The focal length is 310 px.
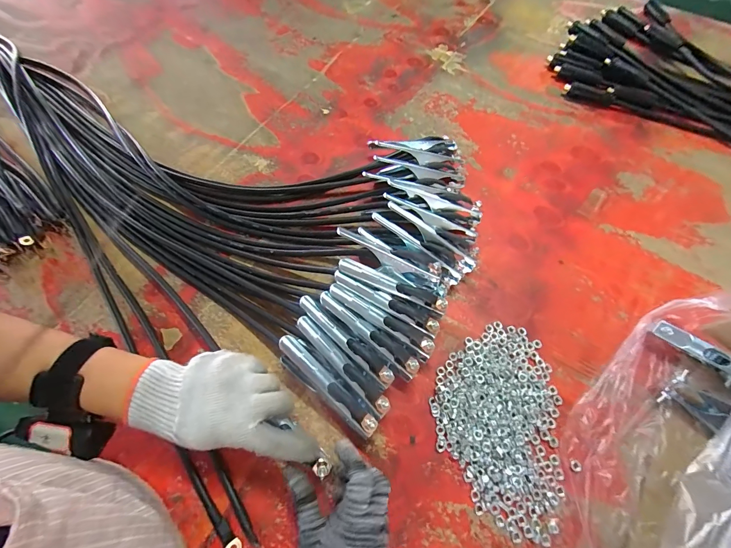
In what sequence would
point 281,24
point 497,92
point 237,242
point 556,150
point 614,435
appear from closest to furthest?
1. point 614,435
2. point 237,242
3. point 556,150
4. point 497,92
5. point 281,24

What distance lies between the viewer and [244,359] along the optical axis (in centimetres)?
32.0

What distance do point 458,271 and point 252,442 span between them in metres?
0.293

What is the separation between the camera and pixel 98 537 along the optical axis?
19.9 cm

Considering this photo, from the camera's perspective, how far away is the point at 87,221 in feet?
1.568

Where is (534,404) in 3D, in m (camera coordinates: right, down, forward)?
(0.191, 0.147, 0.353)

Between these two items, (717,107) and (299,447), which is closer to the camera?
(299,447)

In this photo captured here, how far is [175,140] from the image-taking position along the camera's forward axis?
0.545 m

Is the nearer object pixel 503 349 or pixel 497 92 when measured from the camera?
pixel 503 349

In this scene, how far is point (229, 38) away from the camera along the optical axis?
68.8cm

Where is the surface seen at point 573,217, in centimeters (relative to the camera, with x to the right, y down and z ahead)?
(30.6, -8.3, 46.0)

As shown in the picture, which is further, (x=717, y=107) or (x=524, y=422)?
(x=717, y=107)

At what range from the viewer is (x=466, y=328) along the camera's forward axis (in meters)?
0.400

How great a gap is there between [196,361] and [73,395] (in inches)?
3.99

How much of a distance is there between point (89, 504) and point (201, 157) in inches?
19.16

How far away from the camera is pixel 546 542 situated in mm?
308

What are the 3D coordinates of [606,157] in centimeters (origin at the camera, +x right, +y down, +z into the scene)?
(38.2, -18.5, 49.7)

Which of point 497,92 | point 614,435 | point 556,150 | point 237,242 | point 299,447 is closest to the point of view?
point 299,447

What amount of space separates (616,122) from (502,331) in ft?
1.419

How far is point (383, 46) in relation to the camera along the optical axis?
648 millimetres

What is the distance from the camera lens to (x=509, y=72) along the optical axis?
0.594 metres

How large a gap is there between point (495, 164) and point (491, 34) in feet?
1.120

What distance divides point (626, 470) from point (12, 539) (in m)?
0.489
